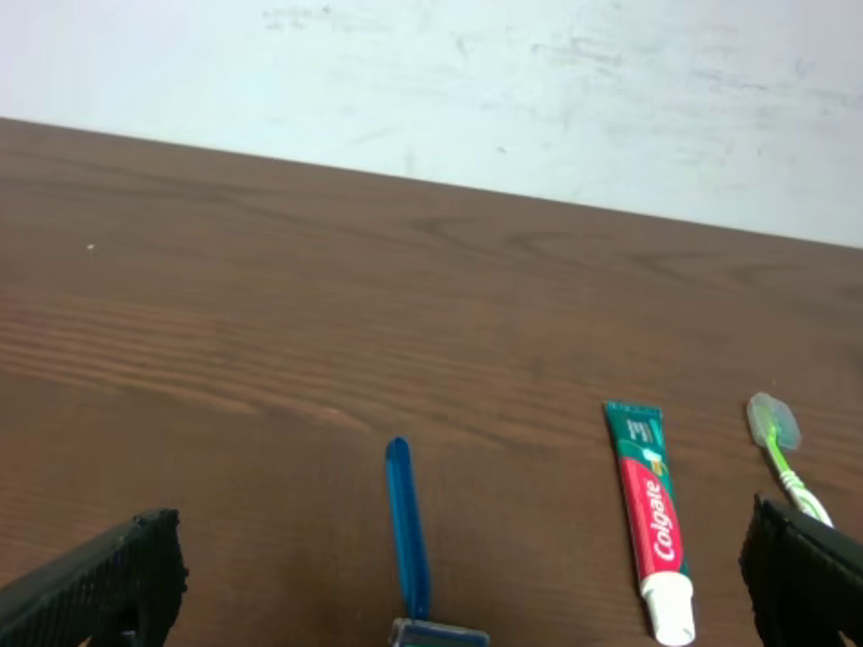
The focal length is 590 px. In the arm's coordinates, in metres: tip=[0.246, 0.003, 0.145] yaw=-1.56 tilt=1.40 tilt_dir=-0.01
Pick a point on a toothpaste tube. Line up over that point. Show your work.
Toothpaste tube: pixel (635, 419)
Where the gripper would land: below the picture
Offset right in the picture ≈ 0.130 m
Offset up in the picture ≈ 0.188 m
Picture right, in the arm's axes = (cos(yaw), sin(yaw)) = (cos(-1.56), sin(-1.56)) = (0.011, -1.000)
Picture up, in the arm's axes = (-sin(yaw), cos(yaw)) = (1.000, 0.011)
Move = offset right × picture right + offset up × picture up = 0.130 × (0.011, -1.000) + 0.188 × (1.000, 0.011) = (0.189, -0.128) m
Goal = tip + move = (0.246, 0.003) + (0.189, -0.128) = (0.435, -0.125) m
Length of the move = √(0.189² + (-0.128)²) = 0.228 m
Lined up to begin with (within 0.02 m)? 0.228 ≥ 0.02, so no
